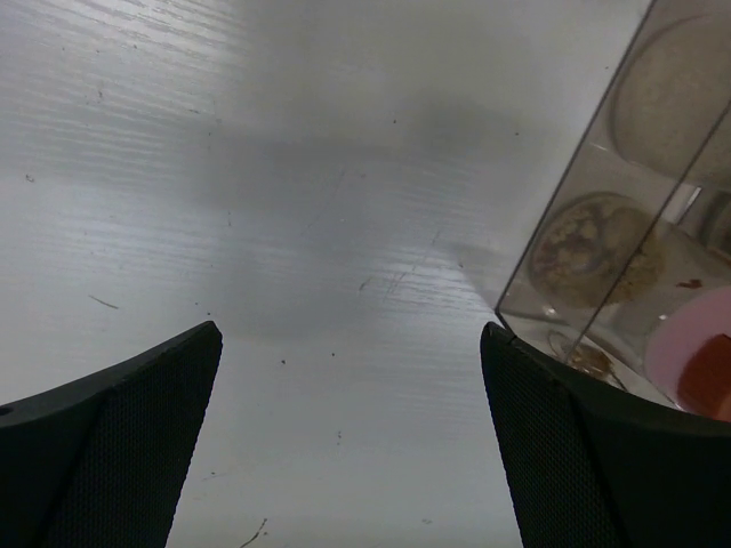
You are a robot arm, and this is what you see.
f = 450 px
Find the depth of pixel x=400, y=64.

Close to 0.173 metres.

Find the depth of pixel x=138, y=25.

Close to 0.151 metres.

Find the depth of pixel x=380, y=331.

Close to 0.235 metres.

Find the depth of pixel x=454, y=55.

Close to 0.175 metres.

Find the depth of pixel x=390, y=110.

Close to 0.181 metres.

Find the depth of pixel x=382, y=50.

Close to 0.170 metres.

